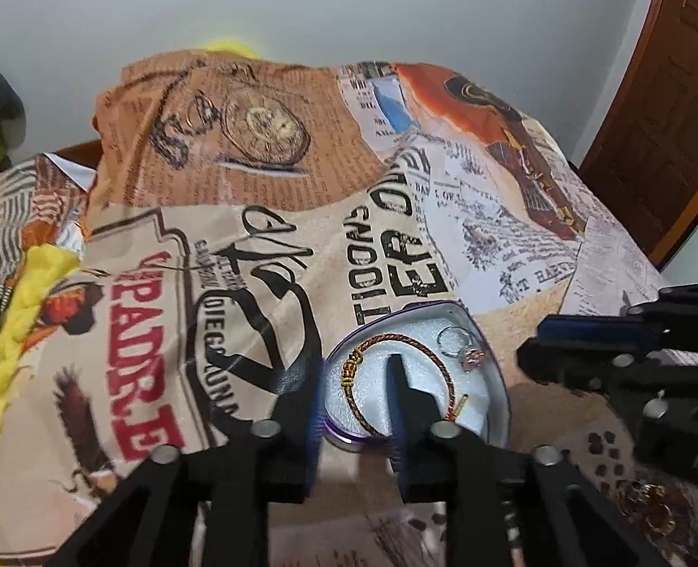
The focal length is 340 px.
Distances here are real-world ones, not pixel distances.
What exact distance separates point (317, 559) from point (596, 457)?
15.1cm

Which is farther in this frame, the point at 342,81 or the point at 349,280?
the point at 342,81

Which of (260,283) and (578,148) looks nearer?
(260,283)

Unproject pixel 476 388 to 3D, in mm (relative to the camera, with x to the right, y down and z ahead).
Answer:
(67, 56, 163)

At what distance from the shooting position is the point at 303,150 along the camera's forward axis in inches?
16.37

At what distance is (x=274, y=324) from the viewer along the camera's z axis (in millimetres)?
186

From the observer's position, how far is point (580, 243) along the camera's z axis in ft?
0.95

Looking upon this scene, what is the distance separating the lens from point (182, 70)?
1.079 ft

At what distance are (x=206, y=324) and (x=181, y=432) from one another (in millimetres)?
63

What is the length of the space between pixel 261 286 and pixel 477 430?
154 millimetres

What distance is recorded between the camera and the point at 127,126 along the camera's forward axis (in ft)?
1.00

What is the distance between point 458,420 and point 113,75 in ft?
4.54

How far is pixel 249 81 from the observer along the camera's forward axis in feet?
1.35

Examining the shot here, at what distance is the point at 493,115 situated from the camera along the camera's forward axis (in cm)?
49.1

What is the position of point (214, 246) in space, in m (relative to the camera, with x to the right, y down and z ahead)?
(-0.135, -0.036, 0.316)

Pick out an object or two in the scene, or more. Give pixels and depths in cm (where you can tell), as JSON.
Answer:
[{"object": "wooden door", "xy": [684, 94]}, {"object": "red-and-gold cord bracelet", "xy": [414, 342]}, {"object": "newspaper-print bedspread", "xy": [248, 257], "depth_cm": 25.8}, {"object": "purple-rimmed box", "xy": [490, 366], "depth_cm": 16.6}]

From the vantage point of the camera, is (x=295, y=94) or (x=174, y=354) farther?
(x=295, y=94)

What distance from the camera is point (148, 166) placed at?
30.5 centimetres
